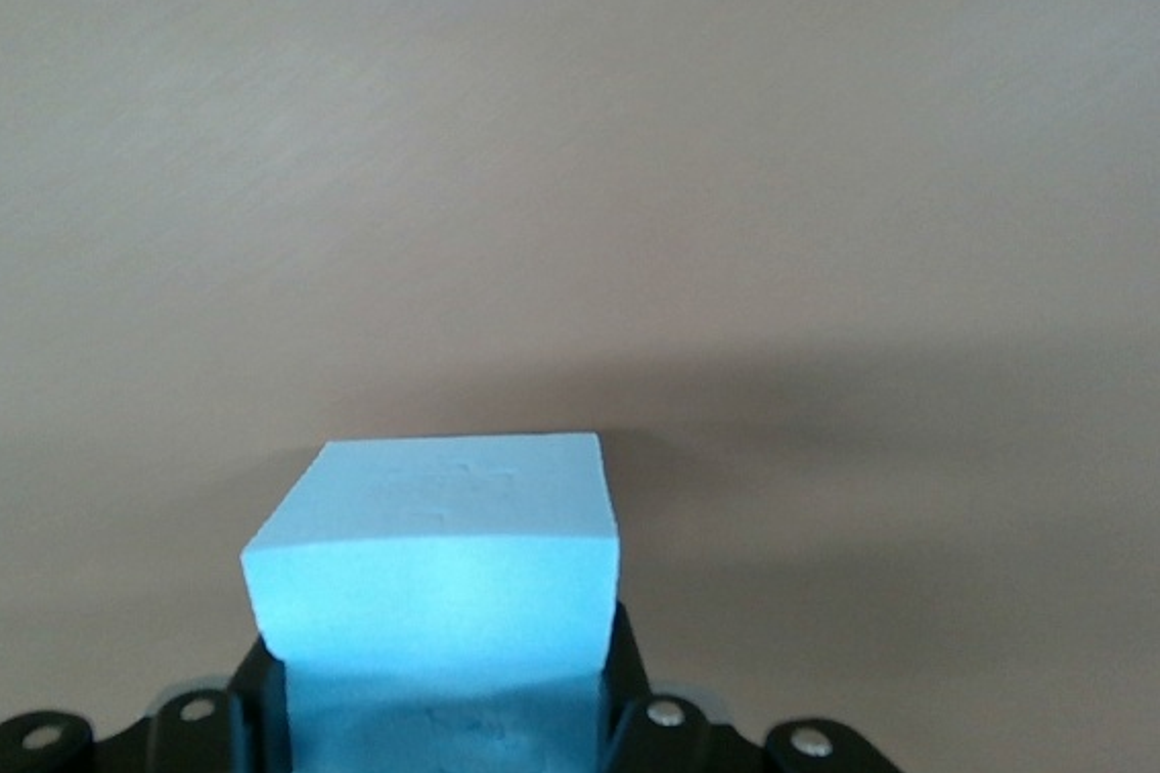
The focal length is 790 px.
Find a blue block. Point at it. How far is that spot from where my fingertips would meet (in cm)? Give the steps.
Where the fingertips would meet: at (458, 641), depth ≈ 16.4 cm
Blue block: at (434, 575), depth ≈ 12.7 cm
Ahead = object depth - fingertip depth = 12.7 - 16.4 = -3.7 cm
Right of the fingertips ≈ -0.1 cm
Down from the fingertips ≈ -2.4 cm
Total distance = √(ahead² + right² + down²) = √((-3.7)² + (-0.1)² + (-2.4)²) = 4.4 cm
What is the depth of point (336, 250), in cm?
20.2
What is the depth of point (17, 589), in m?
0.21
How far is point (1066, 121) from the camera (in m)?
0.19
